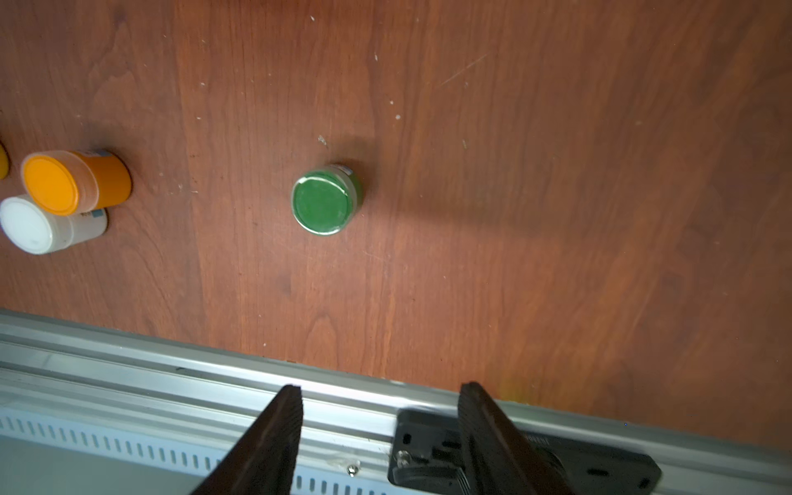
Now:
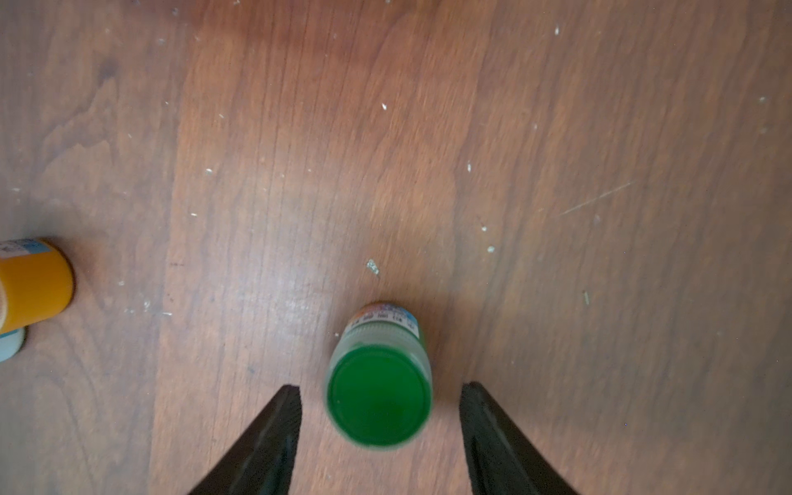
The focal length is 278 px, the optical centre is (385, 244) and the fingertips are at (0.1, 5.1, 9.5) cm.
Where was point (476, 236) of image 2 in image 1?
[387, 108]
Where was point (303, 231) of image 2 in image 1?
[272, 120]
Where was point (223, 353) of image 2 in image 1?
[235, 214]
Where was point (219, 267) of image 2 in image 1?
[222, 154]
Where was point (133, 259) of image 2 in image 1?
[165, 156]
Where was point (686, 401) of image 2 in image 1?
[536, 208]
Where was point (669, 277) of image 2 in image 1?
[518, 121]
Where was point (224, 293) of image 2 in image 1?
[228, 172]
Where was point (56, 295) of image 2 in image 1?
[122, 186]
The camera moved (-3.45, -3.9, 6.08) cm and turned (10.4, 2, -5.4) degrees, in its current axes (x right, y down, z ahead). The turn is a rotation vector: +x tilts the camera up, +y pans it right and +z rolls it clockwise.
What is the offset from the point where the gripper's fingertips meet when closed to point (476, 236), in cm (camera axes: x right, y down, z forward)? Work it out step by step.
Match in image 1: (387, 108)
Lens distortion: small
Corrected for the turn = (387, 108) rotated by (-10.4, -2, 5.4) degrees = (387, 166)
Disparity in x = 387 - 476 = -89 px
Pixels from centre = 387 - 385 = 2 px
Depth = (focal length * move right - pixels from centre * move ahead) / disparity = (278 * (-3.45) - 2 * 6.08) / (-89) = (-959.1 - 12.16) / (-89) = -971.26 / (-89) = 10.9 cm
Right of the camera = (x - centre x) * depth / focal length = (476 - 385) * 10.9 / 278 = 3.6 cm
Down from the camera = (y - centre y) * depth / focal length = (236 - 244) * 10.9 / 278 = -0.3 cm
Offset = (right, down, depth) - fingertips = (3.6, -0.3, 10.9) - (0.1, 5.1, 9.5) = (3.5, -5.4, 1.4) cm
Between the fingers? no
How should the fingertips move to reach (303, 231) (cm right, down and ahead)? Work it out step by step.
Match in image 1: (272, 120)
Lens distortion: small, but non-square pixels can throw off triangulation
Depth: about 11.1 cm
Right of the camera = (x - centre x) * depth / focal length = (303 - 385) * 11.1 / 278 = -3.3 cm
Down from the camera = (y - centre y) * depth / focal length = (231 - 244) * 11.1 / 278 = -0.5 cm
Offset = (right, down, depth) - fingertips = (-3.3, -0.5, 11.1) - (0.1, 5.1, 9.5) = (-3.4, -5.6, 1.6) cm
Between the fingers? no
